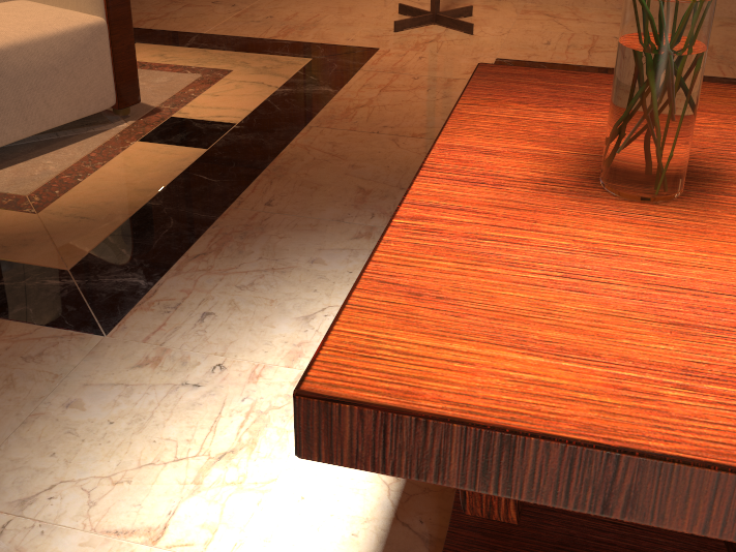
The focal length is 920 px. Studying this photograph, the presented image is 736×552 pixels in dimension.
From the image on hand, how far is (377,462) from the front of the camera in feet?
3.02

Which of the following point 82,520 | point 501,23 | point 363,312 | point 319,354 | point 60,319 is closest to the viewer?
point 319,354

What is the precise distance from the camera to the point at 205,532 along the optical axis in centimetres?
147

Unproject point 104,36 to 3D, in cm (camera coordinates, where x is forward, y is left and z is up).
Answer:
(290, 85, 77)

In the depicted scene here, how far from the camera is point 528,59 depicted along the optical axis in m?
3.75

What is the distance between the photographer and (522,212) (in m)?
1.26

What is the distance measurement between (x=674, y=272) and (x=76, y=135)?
7.53 feet

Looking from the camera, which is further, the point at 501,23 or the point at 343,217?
the point at 501,23

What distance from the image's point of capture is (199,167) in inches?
107

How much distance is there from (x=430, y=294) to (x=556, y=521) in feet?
1.88

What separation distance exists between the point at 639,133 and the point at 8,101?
204 centimetres

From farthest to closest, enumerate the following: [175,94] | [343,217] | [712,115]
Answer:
1. [175,94]
2. [343,217]
3. [712,115]

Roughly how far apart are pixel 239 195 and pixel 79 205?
1.42 feet

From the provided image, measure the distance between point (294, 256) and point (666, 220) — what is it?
117cm

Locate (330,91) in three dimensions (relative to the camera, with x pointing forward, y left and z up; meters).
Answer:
(3.36, 0.14, 0.68)

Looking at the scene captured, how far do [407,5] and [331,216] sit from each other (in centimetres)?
222

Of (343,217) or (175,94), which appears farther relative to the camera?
(175,94)

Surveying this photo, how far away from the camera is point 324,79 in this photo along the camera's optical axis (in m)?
3.49

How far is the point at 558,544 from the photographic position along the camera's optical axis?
144 cm

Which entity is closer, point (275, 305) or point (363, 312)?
point (363, 312)

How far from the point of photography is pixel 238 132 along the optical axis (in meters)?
2.98

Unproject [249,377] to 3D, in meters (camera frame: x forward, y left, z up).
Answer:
(1.83, 0.23, -0.20)

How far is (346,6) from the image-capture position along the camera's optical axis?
4.52 meters
